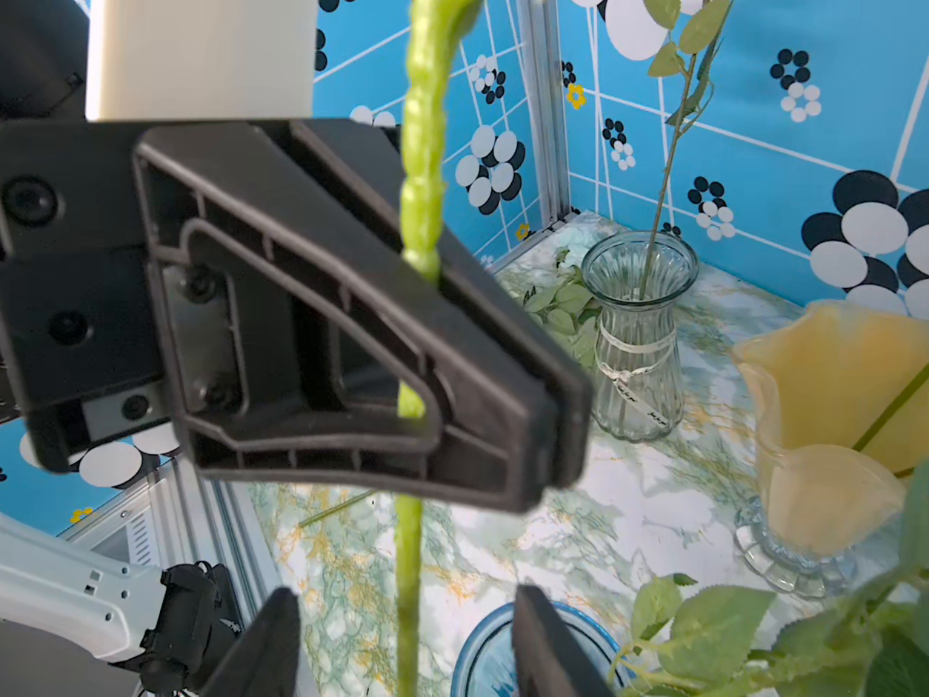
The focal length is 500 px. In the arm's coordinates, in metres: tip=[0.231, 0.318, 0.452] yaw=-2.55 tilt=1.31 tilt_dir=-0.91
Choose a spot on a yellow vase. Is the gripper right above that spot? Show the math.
Yellow vase: at (839, 398)
Where the gripper would land: below the picture
Gap right in the picture ≈ 0.272 m
Gap up in the picture ≈ 0.208 m
Picture right, in the arm's axes = (cos(yaw), sin(yaw)) = (cos(-2.55), sin(-2.55)) = (-0.830, -0.558)
Picture up, in the arm's axes = (-sin(yaw), cos(yaw)) = (0.558, -0.830)
Move = gap right × picture right + gap up × picture up = 0.272 × (-0.830, -0.558) + 0.208 × (0.558, -0.830) = (-0.110, -0.324) m
Goal = tip + move = (0.231, 0.318) + (-0.110, -0.324) = (0.121, -0.006) m
Distance to move = √((-0.110)² + (-0.324)²) = 0.342 m
Lined up (within 0.02 m)? 0.342 ≥ 0.02, so no
